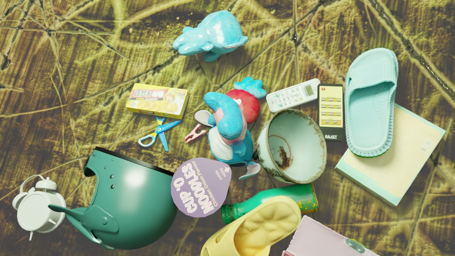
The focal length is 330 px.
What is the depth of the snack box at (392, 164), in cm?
70.9
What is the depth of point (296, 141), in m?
0.66
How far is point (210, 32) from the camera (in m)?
0.76
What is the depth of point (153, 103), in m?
0.83
